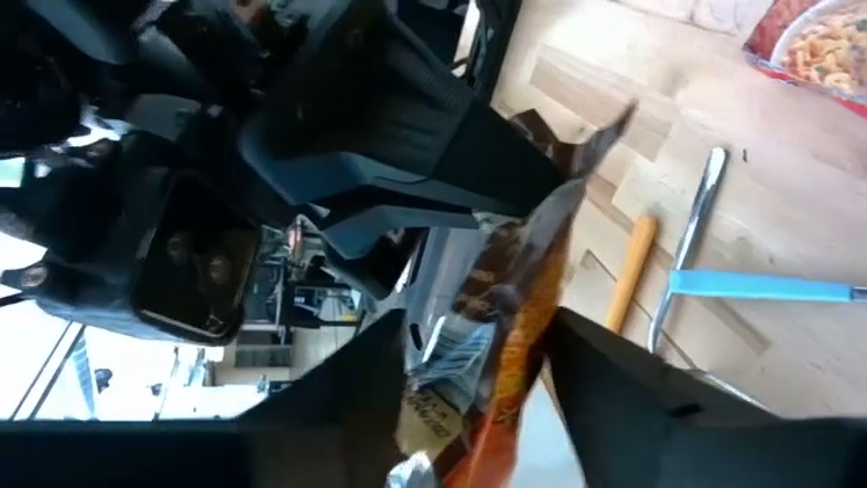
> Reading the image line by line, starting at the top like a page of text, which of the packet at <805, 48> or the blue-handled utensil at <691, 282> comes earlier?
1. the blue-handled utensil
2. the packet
2
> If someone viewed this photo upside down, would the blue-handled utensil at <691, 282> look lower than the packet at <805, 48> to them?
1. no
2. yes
1
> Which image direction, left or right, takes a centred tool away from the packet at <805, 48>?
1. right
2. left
2
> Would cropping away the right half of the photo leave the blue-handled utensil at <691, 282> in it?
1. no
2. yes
1
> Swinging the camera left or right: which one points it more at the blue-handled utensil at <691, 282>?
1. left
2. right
2
